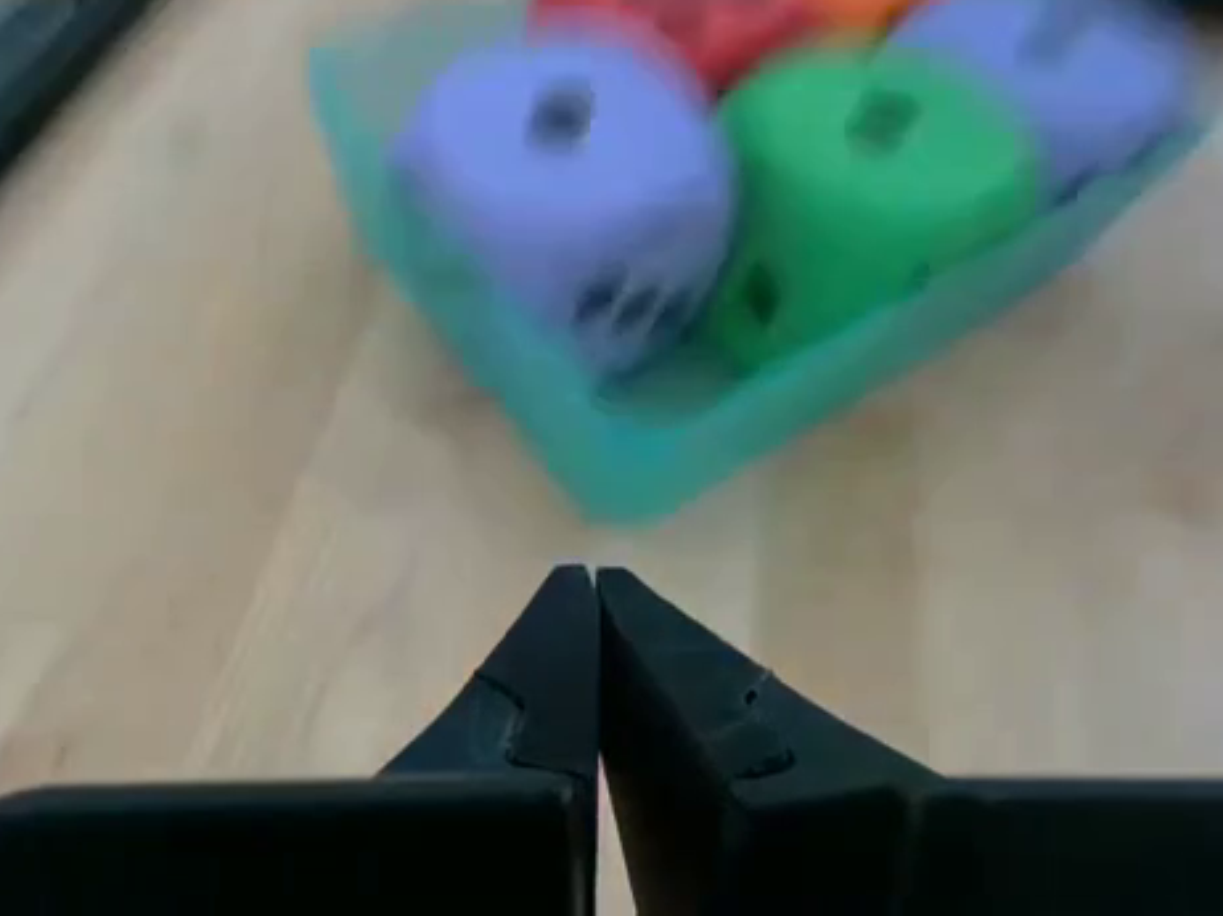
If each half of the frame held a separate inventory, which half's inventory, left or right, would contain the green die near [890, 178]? Right.
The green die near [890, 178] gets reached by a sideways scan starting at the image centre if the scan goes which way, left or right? Right.
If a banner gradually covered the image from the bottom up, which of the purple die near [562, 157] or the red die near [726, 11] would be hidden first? The purple die.
